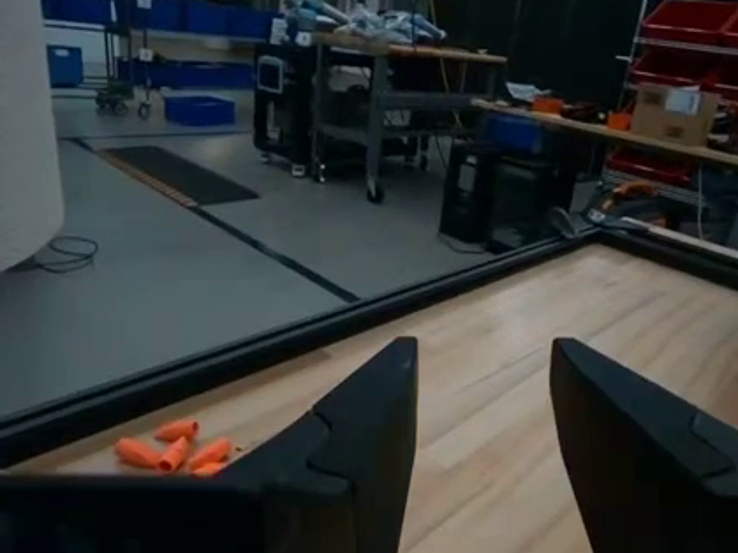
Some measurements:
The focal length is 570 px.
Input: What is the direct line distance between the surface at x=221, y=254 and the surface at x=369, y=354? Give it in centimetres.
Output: 249 centimeters or so.
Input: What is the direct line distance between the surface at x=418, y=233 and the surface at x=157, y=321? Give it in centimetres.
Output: 164 centimeters or so.
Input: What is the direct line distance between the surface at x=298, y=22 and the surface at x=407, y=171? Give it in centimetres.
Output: 145 centimeters or so.
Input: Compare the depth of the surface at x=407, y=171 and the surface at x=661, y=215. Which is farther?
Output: The surface at x=407, y=171.
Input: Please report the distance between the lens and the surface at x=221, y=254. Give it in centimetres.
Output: Estimated at 284 centimeters.
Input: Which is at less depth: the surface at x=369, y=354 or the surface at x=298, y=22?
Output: Going with the surface at x=369, y=354.
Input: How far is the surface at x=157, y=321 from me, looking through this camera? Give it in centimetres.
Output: Roughly 220 centimeters.
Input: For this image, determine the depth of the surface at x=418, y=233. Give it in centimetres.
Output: Around 338 centimeters.
